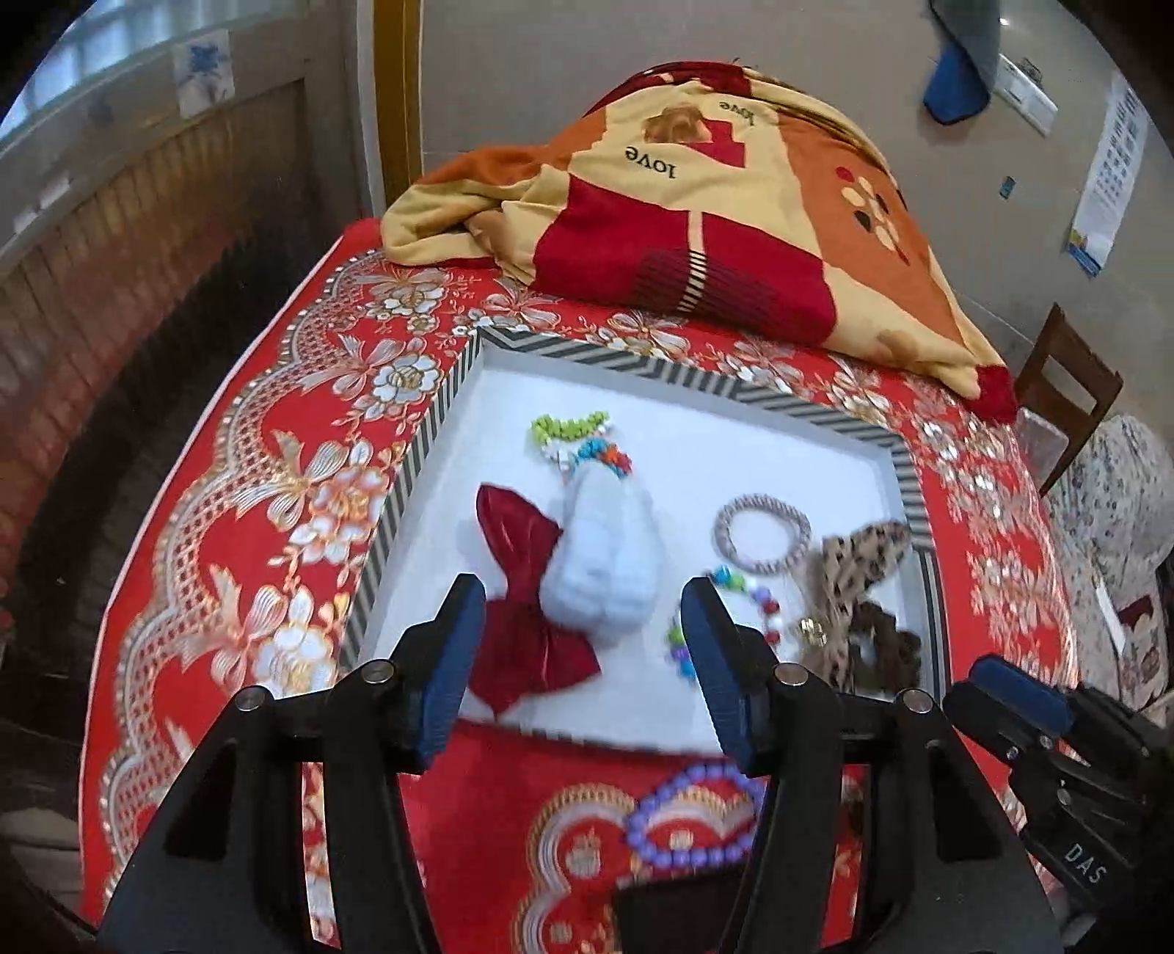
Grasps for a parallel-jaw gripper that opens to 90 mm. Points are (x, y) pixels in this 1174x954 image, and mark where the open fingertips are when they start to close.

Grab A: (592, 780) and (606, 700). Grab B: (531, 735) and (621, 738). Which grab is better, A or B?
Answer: A

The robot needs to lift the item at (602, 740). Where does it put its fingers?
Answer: [[592, 766], [601, 713]]

